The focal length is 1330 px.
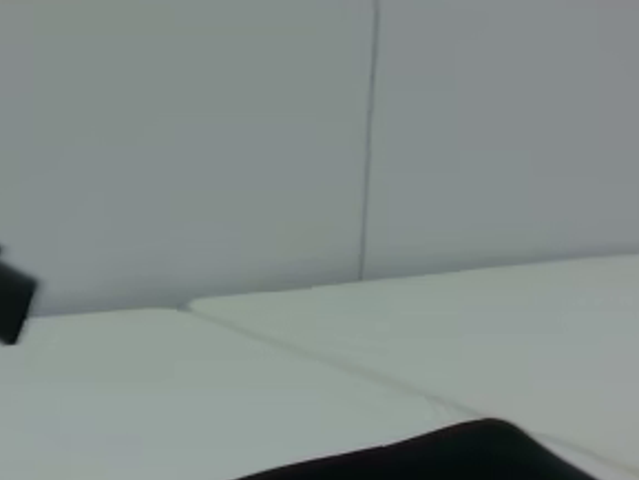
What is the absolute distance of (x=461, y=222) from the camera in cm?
108.9

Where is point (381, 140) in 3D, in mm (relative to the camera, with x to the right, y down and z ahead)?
(46, -75, 1021)

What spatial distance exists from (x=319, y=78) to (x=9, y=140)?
24.8 cm

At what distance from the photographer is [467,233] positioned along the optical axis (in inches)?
43.18

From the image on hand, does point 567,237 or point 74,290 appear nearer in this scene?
point 74,290

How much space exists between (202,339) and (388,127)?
0.285m

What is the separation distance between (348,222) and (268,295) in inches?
3.73

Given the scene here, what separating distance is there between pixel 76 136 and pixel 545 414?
355 mm

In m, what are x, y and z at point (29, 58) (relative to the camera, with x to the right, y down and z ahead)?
(-0.182, -0.114, 0.830)

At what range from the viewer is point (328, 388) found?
0.716 m

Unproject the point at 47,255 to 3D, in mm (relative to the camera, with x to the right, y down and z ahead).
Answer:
(-177, 10, 863)

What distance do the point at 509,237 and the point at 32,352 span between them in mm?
494

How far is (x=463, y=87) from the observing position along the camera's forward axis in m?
1.062

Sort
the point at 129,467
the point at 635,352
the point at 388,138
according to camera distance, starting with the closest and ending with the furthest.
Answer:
the point at 129,467 → the point at 635,352 → the point at 388,138

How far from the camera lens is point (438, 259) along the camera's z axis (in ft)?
3.555

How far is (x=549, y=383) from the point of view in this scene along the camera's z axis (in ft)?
2.478

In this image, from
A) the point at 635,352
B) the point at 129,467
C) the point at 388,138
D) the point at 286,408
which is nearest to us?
the point at 129,467

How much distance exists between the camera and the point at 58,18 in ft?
2.748

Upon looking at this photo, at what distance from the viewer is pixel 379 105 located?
1013 mm

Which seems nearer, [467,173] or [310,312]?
[310,312]

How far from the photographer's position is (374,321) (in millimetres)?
890

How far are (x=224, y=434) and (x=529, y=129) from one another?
0.567 meters
